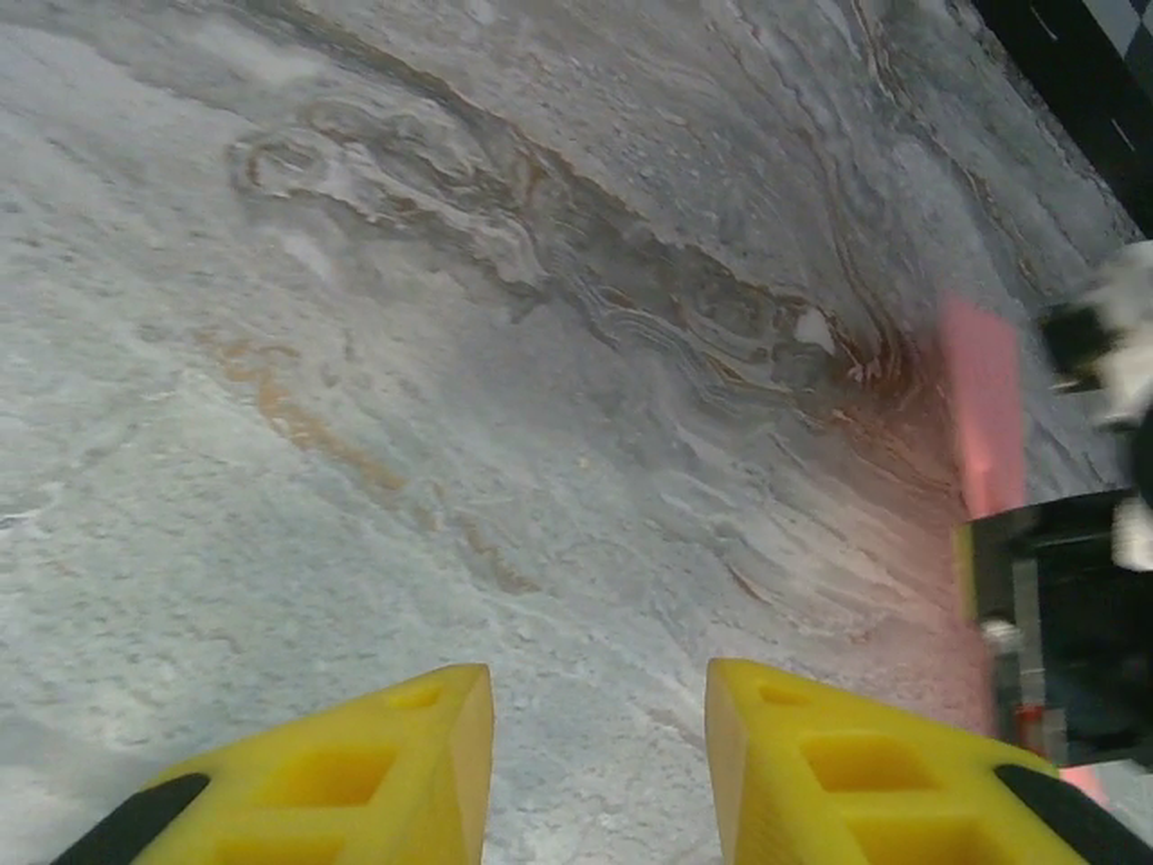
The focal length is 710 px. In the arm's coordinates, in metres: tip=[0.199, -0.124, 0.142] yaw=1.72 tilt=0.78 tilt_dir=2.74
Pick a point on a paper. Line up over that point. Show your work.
Paper: pixel (984, 424)
Spot straight below the gripper: (392, 633)
Error right in the image ≈ 0.274 m
Error up in the image ≈ 0.087 m
Image right, in the arm's axes = (cos(yaw), sin(yaw)) = (cos(1.72), sin(1.72)) = (-0.149, 0.989)
Image up, in the arm's axes = (-sin(yaw), cos(yaw)) = (-0.989, -0.149)
Move = error right × image right + error up × image up = 0.274 × (-0.149, 0.989) + 0.087 × (-0.989, -0.149) = (-0.127, 0.258) m
New position = tip + move = (0.199, -0.124) + (-0.127, 0.258) = (0.072, 0.134) m
Distance to move = √((-0.127)² + 0.258²) = 0.288 m
Lined up to begin with (within 0.02 m)? 0.288 ≥ 0.02, so no
